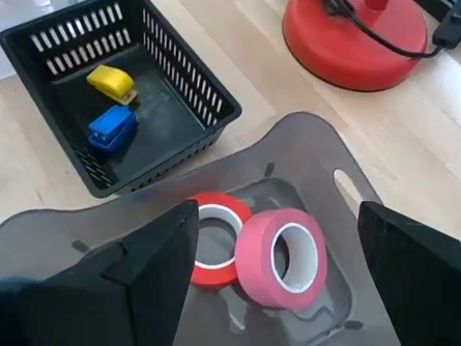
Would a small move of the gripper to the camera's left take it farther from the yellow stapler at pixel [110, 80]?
no
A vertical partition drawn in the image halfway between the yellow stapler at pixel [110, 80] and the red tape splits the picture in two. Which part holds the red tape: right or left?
right
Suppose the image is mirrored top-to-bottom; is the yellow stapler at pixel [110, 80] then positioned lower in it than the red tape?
yes
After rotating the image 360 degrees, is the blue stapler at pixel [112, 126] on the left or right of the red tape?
left
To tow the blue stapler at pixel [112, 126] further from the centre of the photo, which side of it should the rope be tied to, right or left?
left
